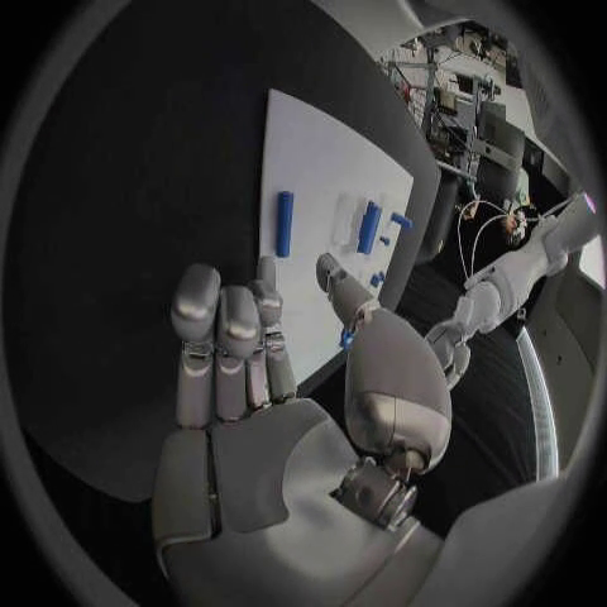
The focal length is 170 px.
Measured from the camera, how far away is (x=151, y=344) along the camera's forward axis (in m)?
0.125

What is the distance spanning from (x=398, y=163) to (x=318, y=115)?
0.221m

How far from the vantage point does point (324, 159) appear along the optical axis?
0.497 feet

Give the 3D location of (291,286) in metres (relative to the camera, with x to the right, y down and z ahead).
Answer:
(-0.009, -0.016, 0.209)

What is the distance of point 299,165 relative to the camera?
0.139 metres

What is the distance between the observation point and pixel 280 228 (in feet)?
0.477

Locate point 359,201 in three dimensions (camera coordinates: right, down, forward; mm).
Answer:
(86, -113, 214)

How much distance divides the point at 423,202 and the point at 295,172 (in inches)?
20.34

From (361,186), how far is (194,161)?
199mm

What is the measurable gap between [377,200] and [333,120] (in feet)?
0.467

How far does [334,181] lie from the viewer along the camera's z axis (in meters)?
0.172

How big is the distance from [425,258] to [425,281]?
1047 millimetres

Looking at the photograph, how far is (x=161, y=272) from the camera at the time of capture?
11.0 centimetres

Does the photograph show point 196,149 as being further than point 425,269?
No

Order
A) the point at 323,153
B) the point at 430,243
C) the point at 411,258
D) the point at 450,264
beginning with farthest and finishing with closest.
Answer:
the point at 450,264
the point at 430,243
the point at 411,258
the point at 323,153

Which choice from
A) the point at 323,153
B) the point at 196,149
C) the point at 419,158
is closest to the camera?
the point at 196,149

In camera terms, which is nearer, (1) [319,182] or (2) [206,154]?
(2) [206,154]

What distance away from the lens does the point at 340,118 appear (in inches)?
5.53

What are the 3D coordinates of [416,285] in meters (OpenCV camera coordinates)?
(1.512, -0.176, 1.868)

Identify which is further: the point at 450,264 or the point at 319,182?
the point at 450,264

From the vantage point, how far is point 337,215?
0.200m

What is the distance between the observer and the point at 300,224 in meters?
0.173

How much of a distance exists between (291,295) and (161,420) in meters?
0.234
